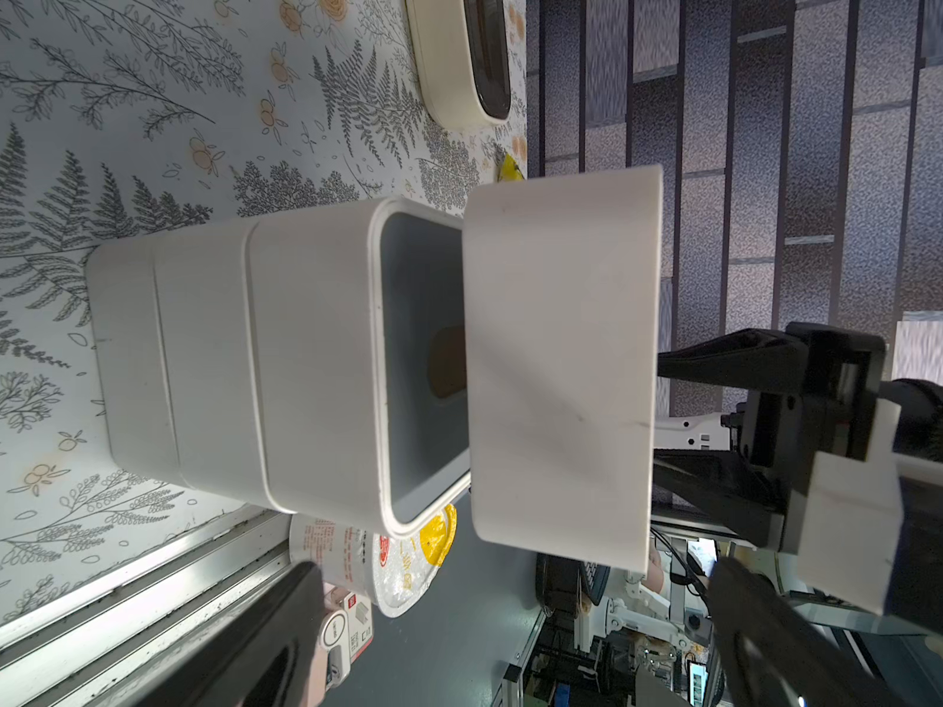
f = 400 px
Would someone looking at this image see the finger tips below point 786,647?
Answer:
No.
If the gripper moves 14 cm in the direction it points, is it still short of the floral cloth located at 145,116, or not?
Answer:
yes
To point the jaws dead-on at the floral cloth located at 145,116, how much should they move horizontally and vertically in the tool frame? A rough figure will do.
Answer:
The gripper should go 20 cm left and 10 cm up.
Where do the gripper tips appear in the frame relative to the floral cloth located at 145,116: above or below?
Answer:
The gripper tips appear below the floral cloth located at 145,116 in the frame.
